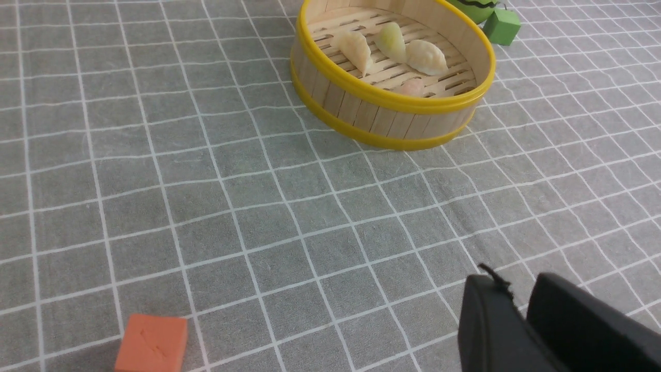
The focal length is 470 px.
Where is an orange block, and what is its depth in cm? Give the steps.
Location: (151, 343)
Opposite edges: (121, 342), (185, 347)
Size in the image = sqrt((185 - 121)**2 + (347 - 342)**2) = 64 px
Real size ~ 3.8 cm
Depth = focal length * real size / size in the image = 470 * 3.8 / 64 = 27.9 cm
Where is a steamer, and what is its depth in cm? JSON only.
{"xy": [382, 119], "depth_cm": 46.1}
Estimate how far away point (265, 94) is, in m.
0.507
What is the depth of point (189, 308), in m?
0.344
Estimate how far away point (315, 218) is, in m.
0.420
